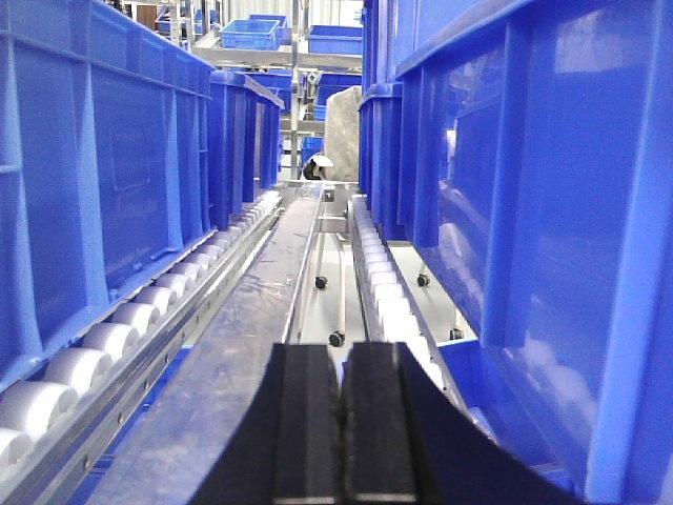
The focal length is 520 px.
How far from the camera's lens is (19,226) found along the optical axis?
0.704 feet

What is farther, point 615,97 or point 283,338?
point 283,338

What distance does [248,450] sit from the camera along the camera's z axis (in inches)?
3.02

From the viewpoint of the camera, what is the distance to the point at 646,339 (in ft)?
0.491

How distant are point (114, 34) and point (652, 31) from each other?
0.882 feet

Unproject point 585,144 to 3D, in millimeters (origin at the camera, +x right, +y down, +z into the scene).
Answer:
(86, -32, 180)

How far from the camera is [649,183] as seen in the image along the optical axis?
0.139 meters

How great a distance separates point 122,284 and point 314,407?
28.6 cm

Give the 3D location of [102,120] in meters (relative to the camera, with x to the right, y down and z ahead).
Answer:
(-0.133, -0.066, 0.295)

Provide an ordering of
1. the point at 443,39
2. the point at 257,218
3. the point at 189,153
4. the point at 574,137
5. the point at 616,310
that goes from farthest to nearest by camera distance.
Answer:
the point at 257,218
the point at 189,153
the point at 443,39
the point at 574,137
the point at 616,310

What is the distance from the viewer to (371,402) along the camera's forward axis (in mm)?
87

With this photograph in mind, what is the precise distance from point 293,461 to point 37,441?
19.4 centimetres

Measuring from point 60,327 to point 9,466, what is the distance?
0.078 meters

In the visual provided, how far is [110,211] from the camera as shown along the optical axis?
1.036 feet

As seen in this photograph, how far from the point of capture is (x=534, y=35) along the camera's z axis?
0.211 m

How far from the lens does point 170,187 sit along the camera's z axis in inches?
16.42

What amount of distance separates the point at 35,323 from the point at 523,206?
0.730 ft

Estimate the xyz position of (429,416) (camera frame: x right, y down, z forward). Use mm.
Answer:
(15, 28, 82)

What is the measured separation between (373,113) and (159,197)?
0.284 m

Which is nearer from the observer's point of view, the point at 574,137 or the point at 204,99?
the point at 574,137

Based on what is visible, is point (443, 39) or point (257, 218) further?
point (257, 218)

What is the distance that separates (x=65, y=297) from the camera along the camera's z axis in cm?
26.8

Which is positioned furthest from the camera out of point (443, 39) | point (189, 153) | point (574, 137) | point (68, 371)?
point (189, 153)
